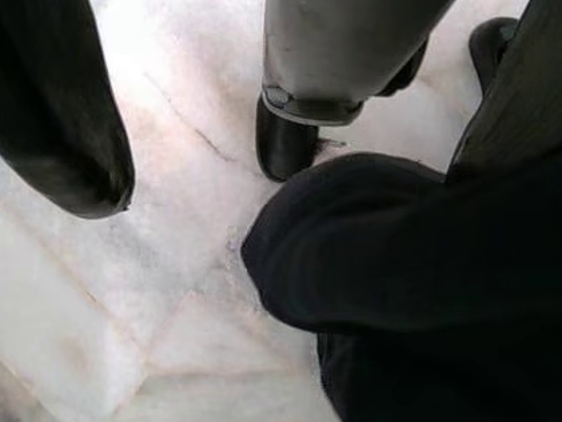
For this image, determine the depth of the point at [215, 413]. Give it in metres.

0.590m

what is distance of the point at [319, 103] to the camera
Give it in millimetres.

319mm

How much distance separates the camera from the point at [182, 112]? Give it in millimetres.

600mm

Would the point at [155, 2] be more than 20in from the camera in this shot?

yes

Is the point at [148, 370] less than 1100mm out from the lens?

yes

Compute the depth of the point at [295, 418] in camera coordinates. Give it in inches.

23.3in

